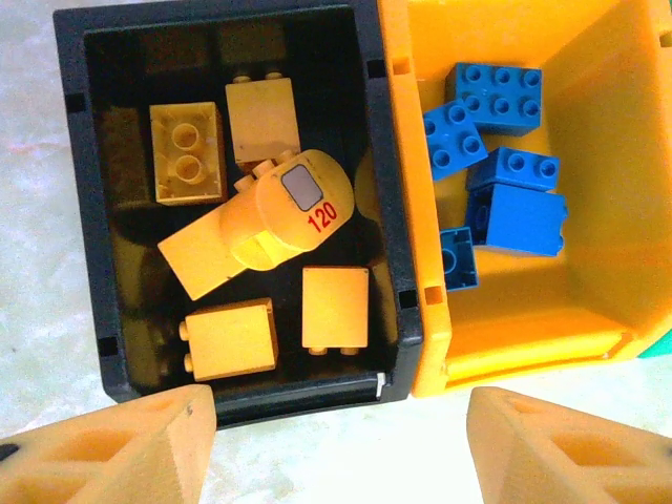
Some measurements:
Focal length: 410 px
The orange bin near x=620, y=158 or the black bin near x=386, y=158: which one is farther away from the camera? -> the orange bin
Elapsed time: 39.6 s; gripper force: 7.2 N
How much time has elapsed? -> The elapsed time is 39.6 s.
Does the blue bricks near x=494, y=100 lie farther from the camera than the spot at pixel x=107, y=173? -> yes
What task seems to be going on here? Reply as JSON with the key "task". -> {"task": "sorting toy bricks into bins by colour"}
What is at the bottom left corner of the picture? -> It is an orange finger that looks like part of the gripper.
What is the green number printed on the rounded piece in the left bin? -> The number is 120, but it is printed in red, not green.
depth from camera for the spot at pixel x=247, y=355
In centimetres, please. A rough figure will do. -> approximately 20 centimetres
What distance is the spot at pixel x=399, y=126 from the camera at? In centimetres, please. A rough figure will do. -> approximately 16 centimetres
